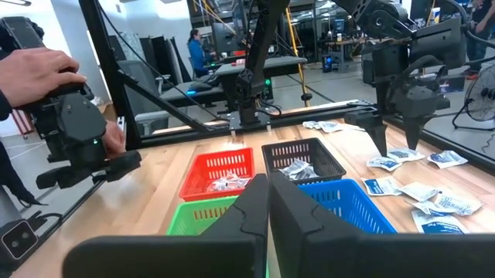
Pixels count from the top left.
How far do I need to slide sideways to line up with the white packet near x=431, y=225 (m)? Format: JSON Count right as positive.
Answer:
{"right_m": 0.218}
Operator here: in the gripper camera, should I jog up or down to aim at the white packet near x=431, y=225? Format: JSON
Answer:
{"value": "down"}
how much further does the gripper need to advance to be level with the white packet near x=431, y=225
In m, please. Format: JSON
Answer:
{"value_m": 0.154}
